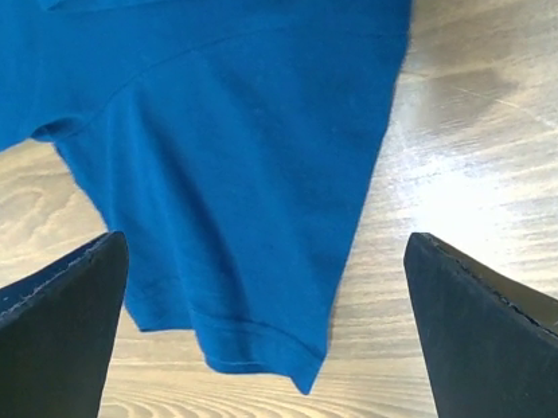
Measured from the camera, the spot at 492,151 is 215 mm away.
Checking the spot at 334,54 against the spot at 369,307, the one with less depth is the spot at 334,54.
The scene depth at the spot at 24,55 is 284 mm.
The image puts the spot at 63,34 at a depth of 271 mm.
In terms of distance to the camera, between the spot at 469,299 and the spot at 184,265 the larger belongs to the spot at 184,265.
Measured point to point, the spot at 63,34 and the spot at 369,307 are 213 mm apart.
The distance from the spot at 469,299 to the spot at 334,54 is 144 mm.
